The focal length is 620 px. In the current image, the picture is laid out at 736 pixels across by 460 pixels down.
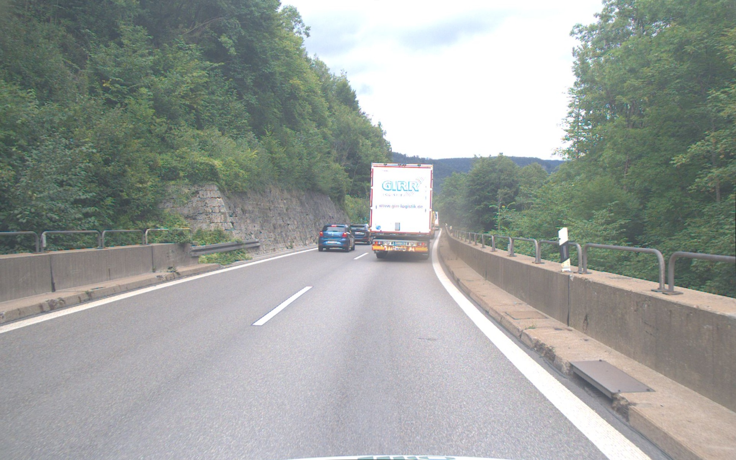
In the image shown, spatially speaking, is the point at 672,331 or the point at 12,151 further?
the point at 12,151

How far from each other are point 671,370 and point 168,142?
26064 millimetres

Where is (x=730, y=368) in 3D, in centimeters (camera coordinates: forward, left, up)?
(480, -276, -105)

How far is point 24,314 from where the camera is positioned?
9.54 m

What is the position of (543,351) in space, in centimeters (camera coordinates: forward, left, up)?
(772, -212, -149)

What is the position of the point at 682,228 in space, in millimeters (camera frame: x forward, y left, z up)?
(25939, -12930, -80)

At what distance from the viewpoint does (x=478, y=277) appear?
56.2 ft

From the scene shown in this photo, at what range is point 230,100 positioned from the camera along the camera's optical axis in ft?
113

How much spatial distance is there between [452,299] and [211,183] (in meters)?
15.7

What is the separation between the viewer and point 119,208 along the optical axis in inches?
883

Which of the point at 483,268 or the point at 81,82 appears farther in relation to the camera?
the point at 81,82

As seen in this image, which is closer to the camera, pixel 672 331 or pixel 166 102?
pixel 672 331

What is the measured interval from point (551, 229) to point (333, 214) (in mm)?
22419

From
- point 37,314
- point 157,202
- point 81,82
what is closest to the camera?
point 37,314

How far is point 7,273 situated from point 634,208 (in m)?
29.4

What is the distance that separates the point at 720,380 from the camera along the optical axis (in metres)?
4.95

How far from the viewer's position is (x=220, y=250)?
22.4 metres

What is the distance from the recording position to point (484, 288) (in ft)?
46.7

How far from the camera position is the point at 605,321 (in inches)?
293

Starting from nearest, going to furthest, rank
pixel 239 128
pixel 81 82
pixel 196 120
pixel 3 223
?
pixel 3 223 < pixel 81 82 < pixel 196 120 < pixel 239 128

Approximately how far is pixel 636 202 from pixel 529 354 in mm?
31063

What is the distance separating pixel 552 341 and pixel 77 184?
1564 cm

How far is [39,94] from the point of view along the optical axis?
73.5ft
